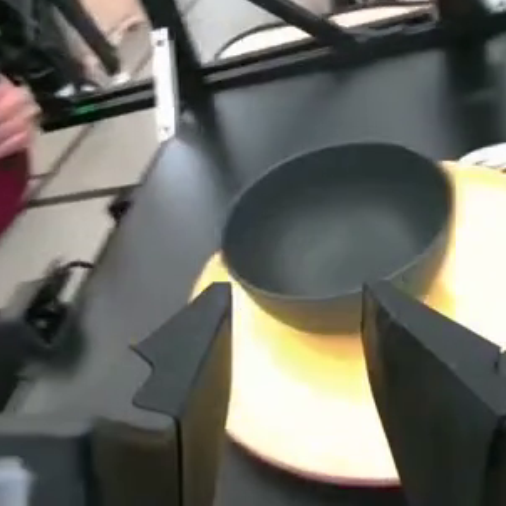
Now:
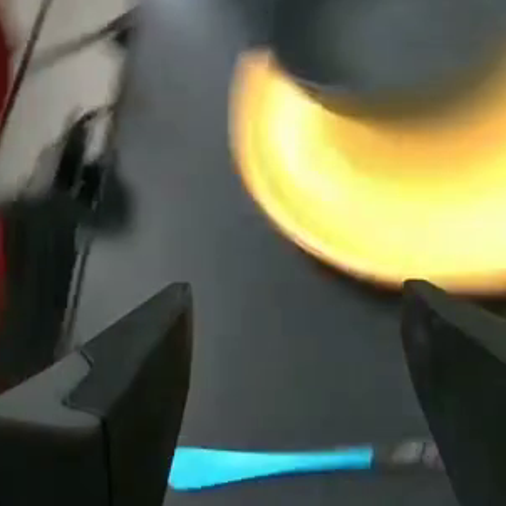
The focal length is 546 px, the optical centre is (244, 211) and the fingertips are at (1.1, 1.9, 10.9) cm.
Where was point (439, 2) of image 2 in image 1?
[367, 247]
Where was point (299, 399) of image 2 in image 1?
out of view
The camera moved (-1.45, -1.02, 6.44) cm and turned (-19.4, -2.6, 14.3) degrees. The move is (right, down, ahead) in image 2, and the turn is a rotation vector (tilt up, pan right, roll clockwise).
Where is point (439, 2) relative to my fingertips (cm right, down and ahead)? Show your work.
Match in image 1: (367, 247)
Lens distortion: small
With the camera's turn undone = (367, 247) rotated by (19.4, 2.6, -14.3) degrees = (381, 22)
Shift in x = 381 − 439 = -58 px
Pixels from centre = 381 − 244 = 137 px
Depth = (focal length × move right − pixels from centre × move ahead) ÷ shift = (546 × (-1.45) − 137 × 6.44) ÷ (-58) = (-791.7 − 882.28) ÷ (-58) = -1673.98 ÷ (-58) = 28.9 cm
Right of the camera = (x − centre x) × depth ÷ focal length = (439 − 244) × 28.9 ÷ 546 = 10.3 cm
Down from the camera = (y − centre y) × depth ÷ focal length = (2 − 211) × 28.9 ÷ 546 = -11.1 cm
From the fingertips = (right, down, depth) − fingertips = (10.3, -11.1, 28.9) − (1.1, 1.9, 10.9) = (9.2, -13.0, 18.0) cm
Between the fingers? no
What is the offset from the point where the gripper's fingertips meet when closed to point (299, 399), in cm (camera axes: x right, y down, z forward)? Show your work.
Match in image 1: out of view, so can't triangulate
Estimated depth ≈ 26.3 cm
Right of the camera = (x − centre x) × depth ÷ focal length = (299 − 244) × 26.3 ÷ 546 = 2.6 cm
Down from the camera = (y − centre y) × depth ÷ focal length = (399 − 211) × 26.3 ÷ 546 = 9.1 cm
From the fingertips = (right, down, depth) − fingertips = (2.6, 9.1, 26.3) − (1.1, 1.9, 10.9) = (1.5, 7.2, 15.4) cm
Between the fingers? no
